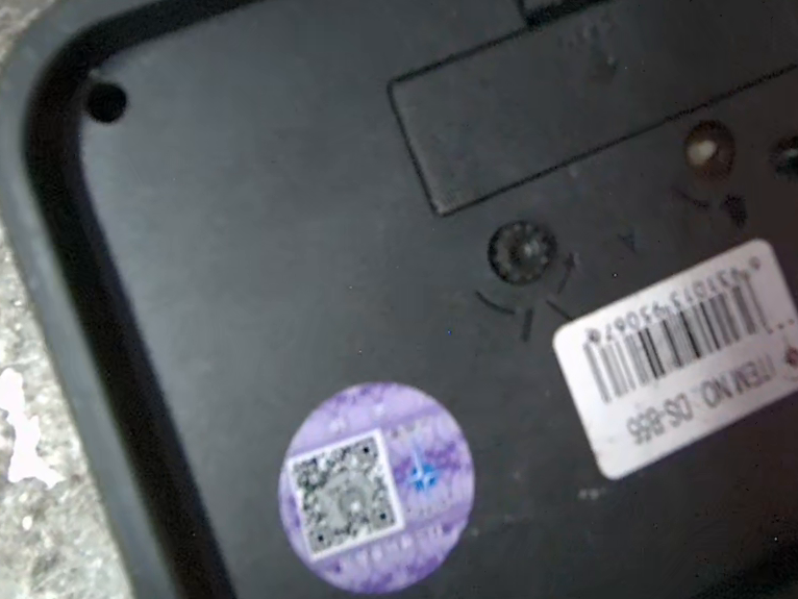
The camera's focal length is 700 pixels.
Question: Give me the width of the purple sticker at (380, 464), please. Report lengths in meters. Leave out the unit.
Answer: 0.023

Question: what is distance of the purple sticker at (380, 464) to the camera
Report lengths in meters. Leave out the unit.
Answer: 0.085

